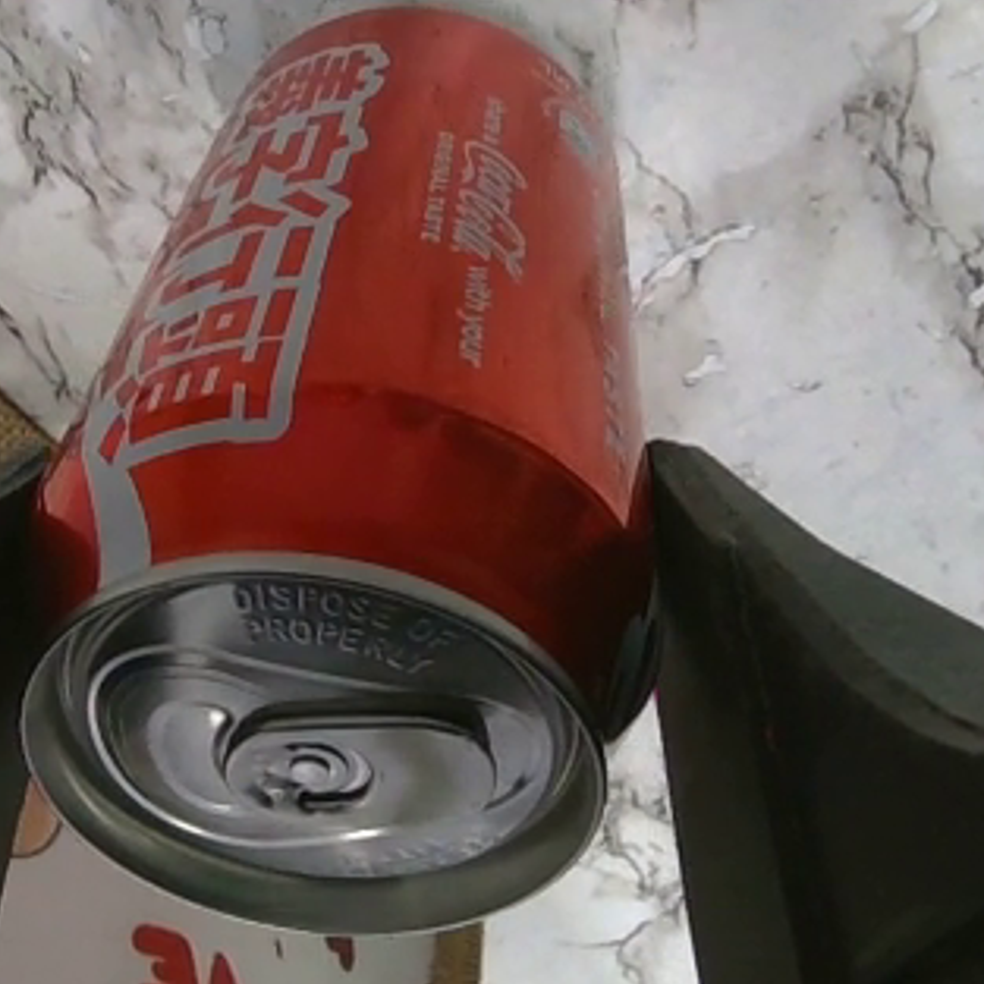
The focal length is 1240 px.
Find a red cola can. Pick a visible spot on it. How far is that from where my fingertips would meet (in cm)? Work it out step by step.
Where the fingertips would meet: at (354, 475), depth: about 14.9 cm
Red cola can: at (344, 501), depth: about 10.5 cm
Forward = object depth - fingertip depth = 10.5 - 14.9 = -4.4 cm
Right of the fingertips: about 0.1 cm
Down from the fingertips: about -0.3 cm
Total distance = sqrt(forward^2 + right^2 + down^2) = sqrt((-4.4)^2 + 0.1^2 + (-0.3)^2) = 4.4 cm
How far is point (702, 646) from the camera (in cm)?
11.5
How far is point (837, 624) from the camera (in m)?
0.09
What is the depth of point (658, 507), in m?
0.13
